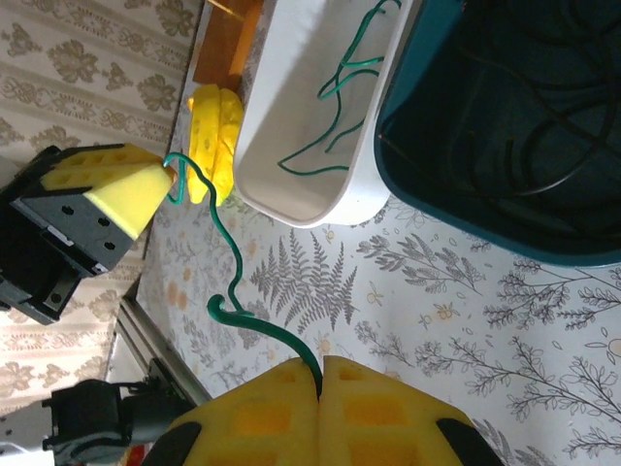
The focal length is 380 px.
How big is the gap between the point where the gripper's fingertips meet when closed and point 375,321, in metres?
0.216

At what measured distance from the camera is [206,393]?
1.559 ft

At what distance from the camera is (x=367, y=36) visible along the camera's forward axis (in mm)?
344

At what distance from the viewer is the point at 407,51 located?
0.757ft

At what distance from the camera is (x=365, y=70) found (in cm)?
33.6

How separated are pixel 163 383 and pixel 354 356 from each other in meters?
0.362

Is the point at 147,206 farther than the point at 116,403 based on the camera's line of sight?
No

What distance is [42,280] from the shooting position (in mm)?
203

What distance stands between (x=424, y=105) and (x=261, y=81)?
0.574 feet

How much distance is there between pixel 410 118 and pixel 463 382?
176 millimetres

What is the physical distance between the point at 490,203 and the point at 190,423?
0.227m

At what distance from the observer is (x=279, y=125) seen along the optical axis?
1.263ft

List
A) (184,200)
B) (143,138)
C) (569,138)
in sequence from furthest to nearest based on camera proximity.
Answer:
1. (143,138)
2. (184,200)
3. (569,138)

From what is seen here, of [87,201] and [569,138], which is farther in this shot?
[569,138]

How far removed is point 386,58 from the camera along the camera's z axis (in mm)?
240

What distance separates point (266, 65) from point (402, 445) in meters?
0.361

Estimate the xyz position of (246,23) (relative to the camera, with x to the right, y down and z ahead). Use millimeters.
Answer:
(-87, -272, 490)

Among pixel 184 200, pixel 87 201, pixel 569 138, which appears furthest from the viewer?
pixel 184 200

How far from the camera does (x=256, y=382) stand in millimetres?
77

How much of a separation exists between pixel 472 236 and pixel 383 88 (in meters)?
0.113

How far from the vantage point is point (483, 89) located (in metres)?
0.256

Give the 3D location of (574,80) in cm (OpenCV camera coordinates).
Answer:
(15.1, -8.8, 21.6)

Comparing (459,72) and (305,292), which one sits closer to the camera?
(459,72)

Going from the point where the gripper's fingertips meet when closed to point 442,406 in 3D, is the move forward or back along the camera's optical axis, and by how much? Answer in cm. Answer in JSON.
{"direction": "back", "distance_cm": 2.6}

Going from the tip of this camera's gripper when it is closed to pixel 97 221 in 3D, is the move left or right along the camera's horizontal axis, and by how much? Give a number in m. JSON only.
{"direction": "left", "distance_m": 0.112}

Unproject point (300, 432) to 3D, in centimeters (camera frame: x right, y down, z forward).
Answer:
(-0.2, 3.2, 6.1)

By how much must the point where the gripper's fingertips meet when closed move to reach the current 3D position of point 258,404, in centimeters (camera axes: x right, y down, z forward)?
(-1.2, -0.3, -2.2)
